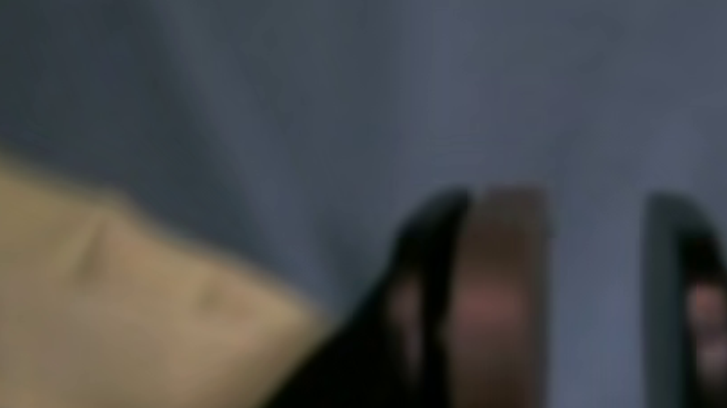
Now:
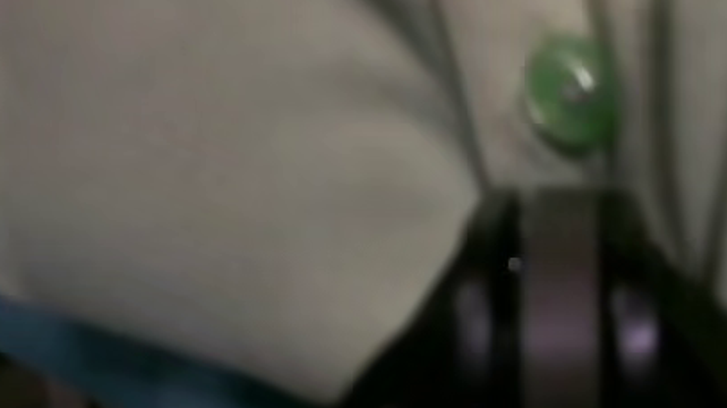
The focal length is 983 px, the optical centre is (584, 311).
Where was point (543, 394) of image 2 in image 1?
moved
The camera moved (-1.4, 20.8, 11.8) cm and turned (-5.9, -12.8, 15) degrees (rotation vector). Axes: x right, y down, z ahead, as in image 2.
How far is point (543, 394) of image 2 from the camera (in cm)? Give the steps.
Same point in image 1: it moved, so can't triangulate
Depth ≈ 8.9 cm
